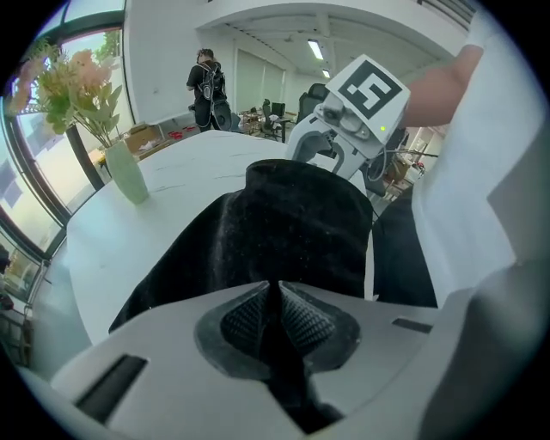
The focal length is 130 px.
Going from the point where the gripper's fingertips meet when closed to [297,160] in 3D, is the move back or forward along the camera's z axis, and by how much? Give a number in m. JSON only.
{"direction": "forward", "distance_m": 0.084}

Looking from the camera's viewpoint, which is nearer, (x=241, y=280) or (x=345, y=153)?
(x=241, y=280)

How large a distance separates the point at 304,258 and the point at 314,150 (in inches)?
6.85

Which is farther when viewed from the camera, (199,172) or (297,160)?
(199,172)

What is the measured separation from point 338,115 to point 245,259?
0.624 ft

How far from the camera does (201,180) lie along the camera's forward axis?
0.260 m

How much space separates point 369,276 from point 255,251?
175mm

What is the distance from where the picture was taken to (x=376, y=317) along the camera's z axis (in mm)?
43

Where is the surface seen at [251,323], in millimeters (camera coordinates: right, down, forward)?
(-15, 70, 72)

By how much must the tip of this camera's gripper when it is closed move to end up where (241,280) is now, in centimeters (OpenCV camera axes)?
(-3.9, 0.6, 0.5)

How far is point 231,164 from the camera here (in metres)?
0.317

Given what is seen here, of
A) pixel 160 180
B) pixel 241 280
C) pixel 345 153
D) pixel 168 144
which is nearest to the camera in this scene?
pixel 241 280

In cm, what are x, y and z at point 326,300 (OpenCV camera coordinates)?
(3.2, 5.1, 7.0)

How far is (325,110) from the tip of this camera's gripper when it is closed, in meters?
0.191

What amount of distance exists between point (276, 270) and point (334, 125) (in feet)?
0.620

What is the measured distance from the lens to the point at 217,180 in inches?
10.52

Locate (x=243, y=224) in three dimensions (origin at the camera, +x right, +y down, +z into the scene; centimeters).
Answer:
(-3.1, 0.7, 12.9)

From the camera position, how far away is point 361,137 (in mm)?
124

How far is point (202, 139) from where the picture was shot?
0.437 metres

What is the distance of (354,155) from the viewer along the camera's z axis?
142 millimetres

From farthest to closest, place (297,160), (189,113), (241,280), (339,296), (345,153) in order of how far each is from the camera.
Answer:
(189,113) → (297,160) → (345,153) → (241,280) → (339,296)

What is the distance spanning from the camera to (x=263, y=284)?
99mm

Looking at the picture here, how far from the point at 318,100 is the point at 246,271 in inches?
64.60

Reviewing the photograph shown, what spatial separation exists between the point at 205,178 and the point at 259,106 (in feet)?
15.110

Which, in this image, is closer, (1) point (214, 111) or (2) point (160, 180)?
(2) point (160, 180)

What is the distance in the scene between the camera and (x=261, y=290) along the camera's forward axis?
9.1 cm

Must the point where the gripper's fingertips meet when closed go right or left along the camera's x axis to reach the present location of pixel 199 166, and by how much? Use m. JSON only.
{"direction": "left", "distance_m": 0.202}
